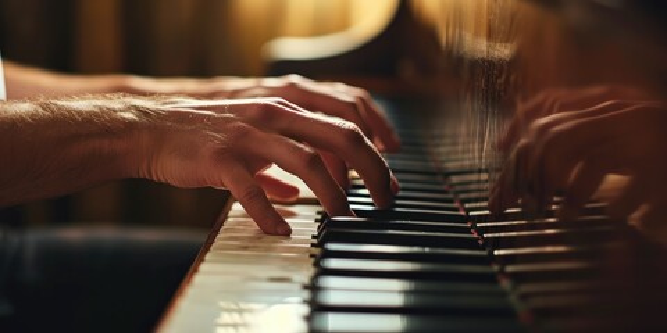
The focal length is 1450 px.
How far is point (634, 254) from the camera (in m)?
0.58
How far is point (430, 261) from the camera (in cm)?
69.9
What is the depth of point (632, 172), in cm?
58.0
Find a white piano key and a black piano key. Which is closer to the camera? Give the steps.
White piano key: at (256, 258), depth ≈ 71.1 cm
Black piano key: at (410, 303), depth ≈ 64.4 cm
Depths: 64.4 < 71.1
Closer to the camera: black piano key
